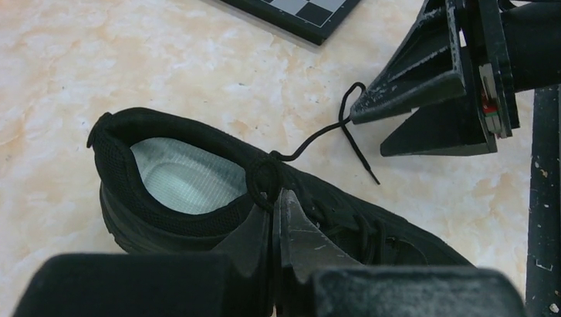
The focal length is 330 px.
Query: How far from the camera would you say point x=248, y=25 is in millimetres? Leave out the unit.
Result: 413
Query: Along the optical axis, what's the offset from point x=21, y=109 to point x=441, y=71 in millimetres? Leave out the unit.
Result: -101
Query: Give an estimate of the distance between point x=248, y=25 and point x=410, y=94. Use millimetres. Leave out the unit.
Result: 263
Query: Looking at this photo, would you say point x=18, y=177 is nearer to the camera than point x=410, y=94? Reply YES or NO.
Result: NO
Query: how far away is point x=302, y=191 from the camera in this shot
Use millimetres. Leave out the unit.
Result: 189
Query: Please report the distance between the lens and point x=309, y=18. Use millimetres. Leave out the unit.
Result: 397
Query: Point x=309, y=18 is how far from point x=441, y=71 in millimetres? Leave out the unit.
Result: 223
